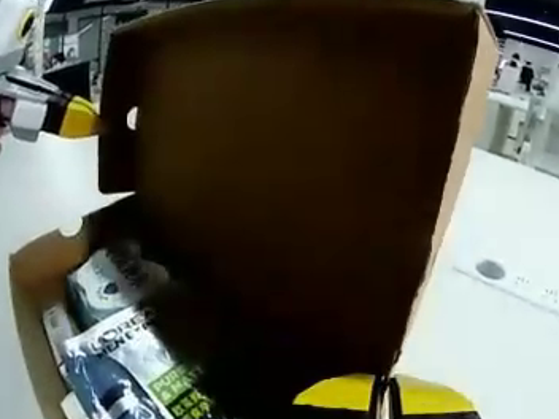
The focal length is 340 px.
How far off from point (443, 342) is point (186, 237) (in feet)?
0.79

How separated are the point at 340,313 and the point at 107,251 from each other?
233 millimetres

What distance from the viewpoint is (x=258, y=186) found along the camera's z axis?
176 millimetres

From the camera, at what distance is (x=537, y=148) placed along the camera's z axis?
1466 mm

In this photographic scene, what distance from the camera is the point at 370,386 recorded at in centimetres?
8.7

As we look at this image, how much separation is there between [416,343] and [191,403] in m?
0.20

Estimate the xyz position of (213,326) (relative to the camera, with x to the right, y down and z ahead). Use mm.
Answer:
(-47, 76, 213)

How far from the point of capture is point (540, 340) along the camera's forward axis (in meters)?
0.24

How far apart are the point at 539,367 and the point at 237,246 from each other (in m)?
0.29

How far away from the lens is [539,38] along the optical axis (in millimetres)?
4143

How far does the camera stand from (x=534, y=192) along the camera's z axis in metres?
0.57

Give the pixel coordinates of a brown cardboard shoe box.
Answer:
(32,284)

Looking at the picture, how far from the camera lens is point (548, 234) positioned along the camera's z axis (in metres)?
0.42

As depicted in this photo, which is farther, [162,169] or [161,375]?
[162,169]

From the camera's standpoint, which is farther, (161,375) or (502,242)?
(502,242)

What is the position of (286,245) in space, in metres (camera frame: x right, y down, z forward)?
(0.003, 0.018, 0.170)

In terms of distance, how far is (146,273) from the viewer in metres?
0.26

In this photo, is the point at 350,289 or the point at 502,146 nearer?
the point at 350,289
